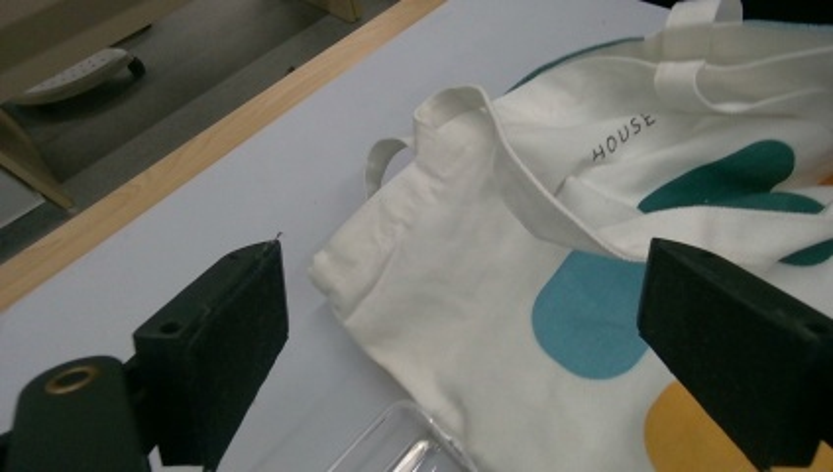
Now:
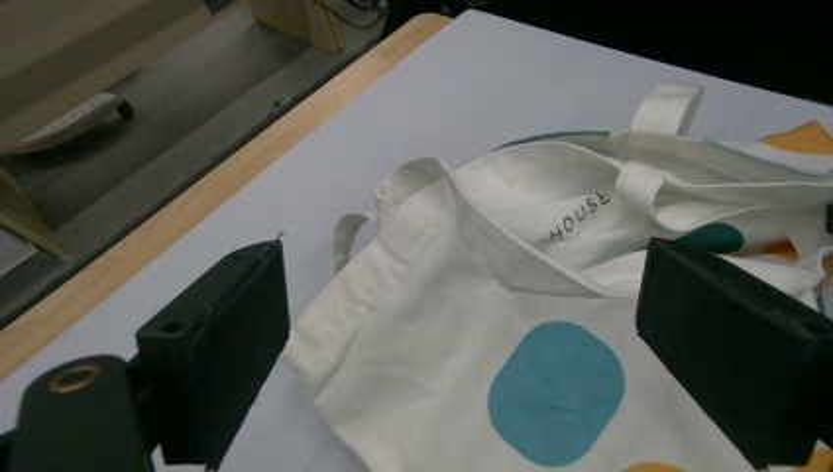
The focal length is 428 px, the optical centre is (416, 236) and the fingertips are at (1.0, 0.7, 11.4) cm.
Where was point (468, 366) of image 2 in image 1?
[511, 281]
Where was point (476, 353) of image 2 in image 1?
[521, 271]
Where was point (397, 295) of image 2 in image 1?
[437, 213]
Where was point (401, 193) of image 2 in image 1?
[439, 118]
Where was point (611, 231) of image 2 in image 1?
[657, 151]
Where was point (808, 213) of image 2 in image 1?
out of view
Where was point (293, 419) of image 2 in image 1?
[324, 342]
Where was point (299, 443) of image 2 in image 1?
[330, 365]
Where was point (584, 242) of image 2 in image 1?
[627, 165]
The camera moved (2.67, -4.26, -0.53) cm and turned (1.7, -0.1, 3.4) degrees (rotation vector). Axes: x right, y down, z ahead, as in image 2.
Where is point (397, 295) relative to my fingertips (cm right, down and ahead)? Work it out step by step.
Match in image 1: (437, 213)
Lens distortion: small
Corrected for the turn = (437, 213) rotated by (-1.7, 0.1, -3.4) degrees = (437, 224)
Disparity in y = 224 - 295 = -71 px
Pixels from centre = 224 - 236 = -12 px
Depth = (focal length * move down - pixels from centre * move ahead) / disparity = (428 * (-4.26) - (-12) * (-0.53)) / (-71) = (-1823.28 - 6.36) / (-71) = -1829.64 / (-71) = 25.8 cm
Right of the camera = (x - centre x) * depth / focal length = (397 - 416) * 25.8 / 428 = -1.1 cm
Down from the camera = (y - centre y) * depth / focal length = (295 - 236) * 25.8 / 428 = 3.6 cm
Offset = (right, down, depth) - fingertips = (-1.1, 3.6, 25.8) - (1.0, 0.7, 11.4) = (-2.1, 2.9, 14.4) cm
Is that point where the fingertips would close? no
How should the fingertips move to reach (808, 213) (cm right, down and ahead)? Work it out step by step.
Match in image 1: out of view, so can't triangulate
Depth by eye ≈ 22.5 cm
Right of the camera ≈ 20.8 cm
Down from the camera ≈ -1.2 cm
Offset = (right, down, depth) - fingertips = (20.8, -1.2, 22.5) - (1.0, 0.7, 11.4) = (19.8, -1.9, 11.1) cm
Is that point where the fingertips would close? no
